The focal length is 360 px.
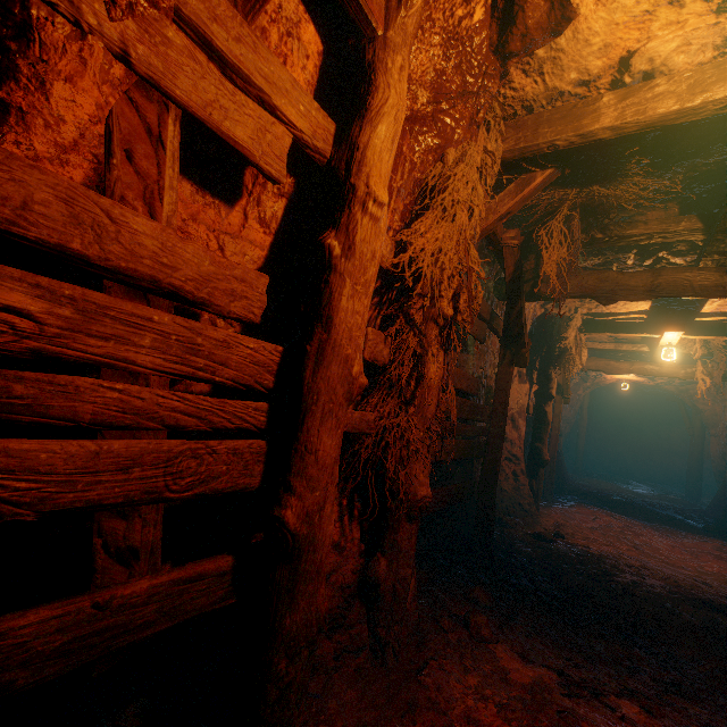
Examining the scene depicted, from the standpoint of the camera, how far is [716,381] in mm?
7840

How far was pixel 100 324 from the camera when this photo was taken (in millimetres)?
1211

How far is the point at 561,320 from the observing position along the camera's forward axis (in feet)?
26.5

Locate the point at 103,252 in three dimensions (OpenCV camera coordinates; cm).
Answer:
(-85, -36, 119)

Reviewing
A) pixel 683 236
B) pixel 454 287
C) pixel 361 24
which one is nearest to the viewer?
pixel 361 24

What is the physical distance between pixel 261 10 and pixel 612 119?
2462 mm

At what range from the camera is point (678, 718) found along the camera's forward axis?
2459mm

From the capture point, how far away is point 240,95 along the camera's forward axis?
1542mm

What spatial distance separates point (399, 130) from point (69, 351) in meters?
1.98

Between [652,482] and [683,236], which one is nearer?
[683,236]

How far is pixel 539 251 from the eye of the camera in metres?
4.80

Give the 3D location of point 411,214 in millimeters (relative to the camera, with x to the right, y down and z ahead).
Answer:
(393, -1217, 2961)

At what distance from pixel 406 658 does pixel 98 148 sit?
3.44m

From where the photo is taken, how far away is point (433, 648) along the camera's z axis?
279 centimetres

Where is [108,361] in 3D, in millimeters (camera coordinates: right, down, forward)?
(-872, -6, 1243)

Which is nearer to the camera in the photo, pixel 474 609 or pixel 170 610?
pixel 170 610

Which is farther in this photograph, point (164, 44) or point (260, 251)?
point (260, 251)

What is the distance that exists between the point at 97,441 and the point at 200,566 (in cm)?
74

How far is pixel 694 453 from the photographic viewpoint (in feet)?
49.2

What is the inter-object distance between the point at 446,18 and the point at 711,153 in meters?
2.62

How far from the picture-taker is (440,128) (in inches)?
109

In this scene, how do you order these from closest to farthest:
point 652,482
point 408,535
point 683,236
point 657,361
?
point 408,535, point 683,236, point 657,361, point 652,482

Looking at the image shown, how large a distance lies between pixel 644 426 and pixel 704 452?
16.1ft
